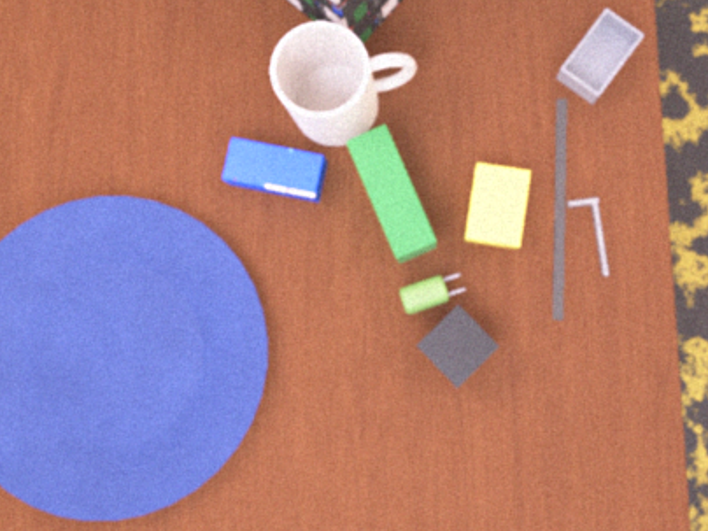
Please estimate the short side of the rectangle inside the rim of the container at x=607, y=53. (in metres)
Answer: about 0.035 m
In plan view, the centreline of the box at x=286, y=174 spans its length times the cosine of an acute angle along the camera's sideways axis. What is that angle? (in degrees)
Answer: about 12°
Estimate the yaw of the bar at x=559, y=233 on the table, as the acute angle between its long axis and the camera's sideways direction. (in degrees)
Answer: about 88°
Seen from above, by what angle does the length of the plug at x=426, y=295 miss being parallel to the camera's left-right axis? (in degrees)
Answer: about 18°
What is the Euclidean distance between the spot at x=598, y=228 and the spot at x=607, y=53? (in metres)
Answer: about 0.156 m
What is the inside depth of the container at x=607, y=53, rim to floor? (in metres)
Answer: about 0.025 m
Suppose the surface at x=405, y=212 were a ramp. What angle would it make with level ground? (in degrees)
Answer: about 0°
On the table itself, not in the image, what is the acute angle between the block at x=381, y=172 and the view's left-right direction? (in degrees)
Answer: about 67°
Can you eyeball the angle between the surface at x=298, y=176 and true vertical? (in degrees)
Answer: about 90°
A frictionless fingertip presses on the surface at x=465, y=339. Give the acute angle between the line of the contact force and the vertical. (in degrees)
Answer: about 0°
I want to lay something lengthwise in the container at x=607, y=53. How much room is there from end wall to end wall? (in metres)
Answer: about 0.063 m
